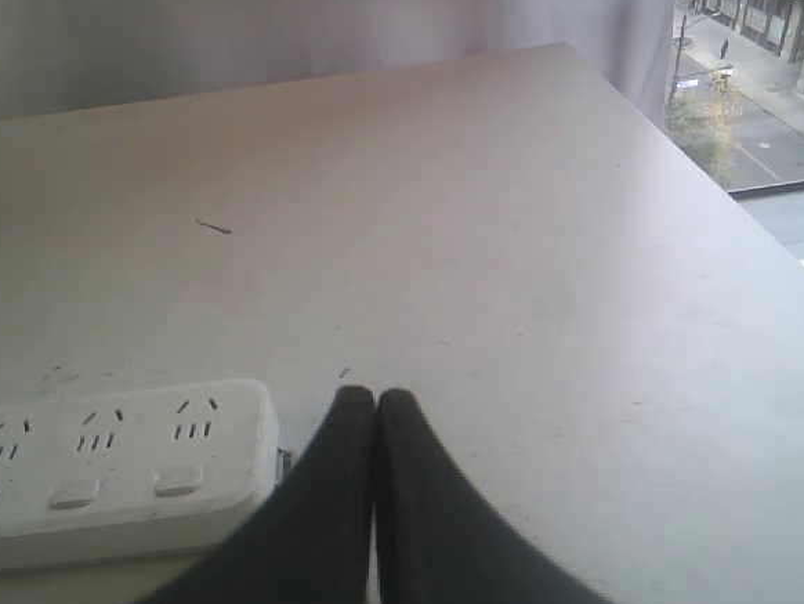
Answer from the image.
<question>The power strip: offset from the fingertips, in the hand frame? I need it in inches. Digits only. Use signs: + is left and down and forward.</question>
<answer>4.4, 4.4, 5.2</answer>
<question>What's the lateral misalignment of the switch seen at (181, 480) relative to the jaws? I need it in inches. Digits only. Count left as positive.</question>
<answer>3.0</answer>
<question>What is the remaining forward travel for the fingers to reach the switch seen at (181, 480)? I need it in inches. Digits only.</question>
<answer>5.0</answer>
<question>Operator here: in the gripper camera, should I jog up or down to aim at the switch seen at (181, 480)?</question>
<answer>down</answer>
